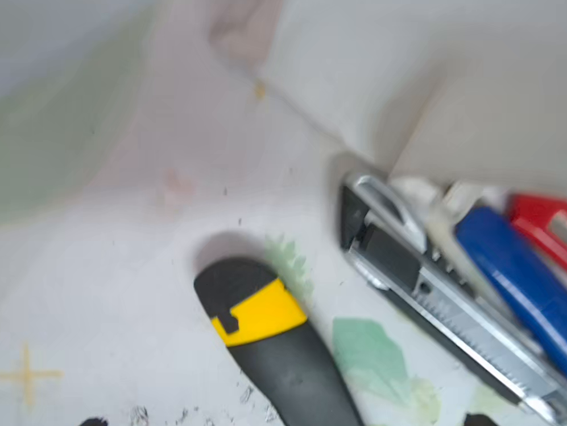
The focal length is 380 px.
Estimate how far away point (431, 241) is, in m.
0.18
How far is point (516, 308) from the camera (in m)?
0.18
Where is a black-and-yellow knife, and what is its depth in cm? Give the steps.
Position in the image: (276, 346)
Endpoints: (280, 417), (340, 375)
Apparent size = sqrt((340 - 280)^2 + (417 - 375)^2) = 73 px
Real size ≈ 3.4 cm
Distance = focal length * real size / apparent size = 380 * 3.4 / 73 = 17.7 cm
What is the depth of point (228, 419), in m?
0.19
